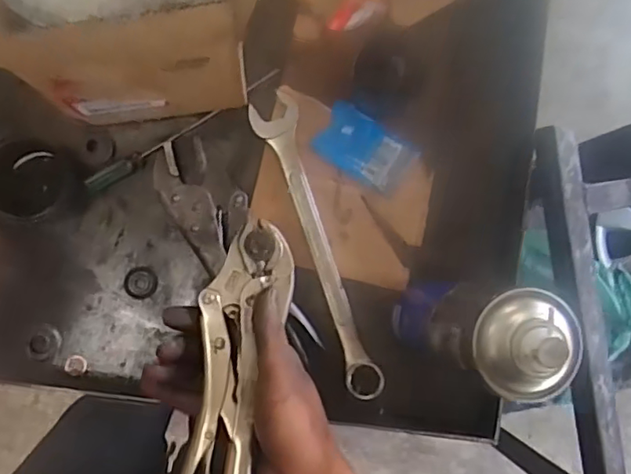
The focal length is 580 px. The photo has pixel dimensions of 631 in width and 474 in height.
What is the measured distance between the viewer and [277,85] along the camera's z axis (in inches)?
20.18

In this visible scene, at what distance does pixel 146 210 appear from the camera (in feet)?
1.61

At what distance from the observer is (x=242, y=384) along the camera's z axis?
37.9cm

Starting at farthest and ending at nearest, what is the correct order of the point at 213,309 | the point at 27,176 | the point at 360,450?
the point at 360,450, the point at 27,176, the point at 213,309

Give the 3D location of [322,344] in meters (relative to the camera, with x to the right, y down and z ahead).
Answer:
(0.006, 0.090, 0.485)

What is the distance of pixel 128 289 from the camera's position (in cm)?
49.0

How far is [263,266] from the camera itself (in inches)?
15.62

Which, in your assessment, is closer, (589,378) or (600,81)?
(589,378)

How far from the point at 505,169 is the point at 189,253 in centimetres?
28.3

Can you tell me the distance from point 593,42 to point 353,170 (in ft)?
4.21

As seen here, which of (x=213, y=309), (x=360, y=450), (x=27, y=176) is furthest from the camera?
(x=360, y=450)

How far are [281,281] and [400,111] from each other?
0.713 feet

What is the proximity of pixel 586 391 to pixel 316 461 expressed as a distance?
0.26 metres

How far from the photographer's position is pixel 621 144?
54.7 cm

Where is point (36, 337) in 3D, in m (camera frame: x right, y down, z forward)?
(-0.229, 0.083, 0.475)

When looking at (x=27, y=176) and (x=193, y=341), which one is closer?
(x=193, y=341)

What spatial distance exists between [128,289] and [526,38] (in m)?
0.40

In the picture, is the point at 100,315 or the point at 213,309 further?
the point at 100,315

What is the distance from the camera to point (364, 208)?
510 millimetres

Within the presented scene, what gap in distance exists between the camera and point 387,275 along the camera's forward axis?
20.02 inches

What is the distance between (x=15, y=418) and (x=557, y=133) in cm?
125.7

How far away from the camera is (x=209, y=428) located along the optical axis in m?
0.37

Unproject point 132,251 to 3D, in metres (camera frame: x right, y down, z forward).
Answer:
(-0.155, 0.012, 0.491)
